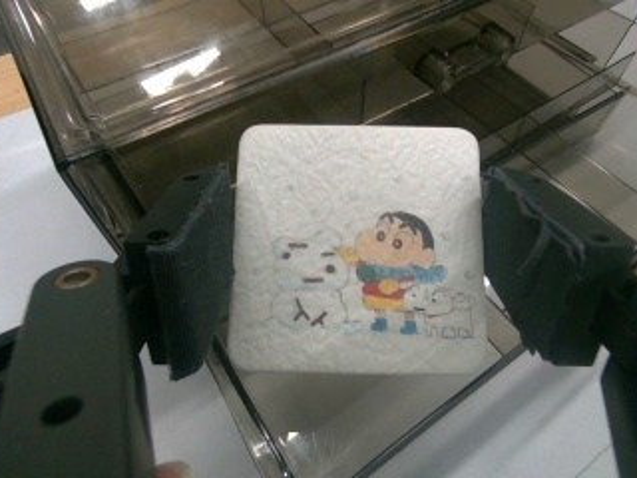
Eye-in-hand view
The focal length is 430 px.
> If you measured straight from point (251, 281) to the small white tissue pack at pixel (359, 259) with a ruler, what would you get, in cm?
2 cm
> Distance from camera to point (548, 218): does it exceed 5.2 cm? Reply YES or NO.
YES
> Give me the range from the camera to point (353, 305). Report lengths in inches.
3 in
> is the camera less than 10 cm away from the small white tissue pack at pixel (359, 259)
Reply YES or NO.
YES
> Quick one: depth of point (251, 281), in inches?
3 in
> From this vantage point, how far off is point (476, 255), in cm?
9 cm
